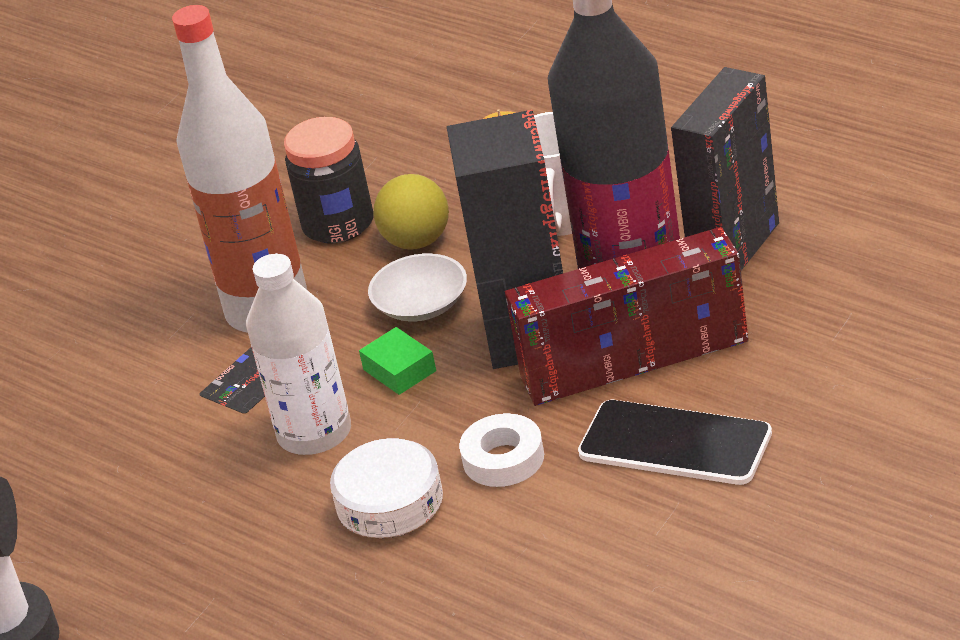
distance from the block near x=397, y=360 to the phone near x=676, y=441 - 0.26 metres
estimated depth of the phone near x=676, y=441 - 1.96 metres
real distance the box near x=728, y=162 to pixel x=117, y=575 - 0.60 metres
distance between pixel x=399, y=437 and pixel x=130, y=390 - 0.26 metres
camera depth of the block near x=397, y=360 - 2.07 metres
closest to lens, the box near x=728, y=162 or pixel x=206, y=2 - The box near x=728, y=162
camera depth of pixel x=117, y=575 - 1.95 metres
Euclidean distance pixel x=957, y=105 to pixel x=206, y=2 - 0.81 metres
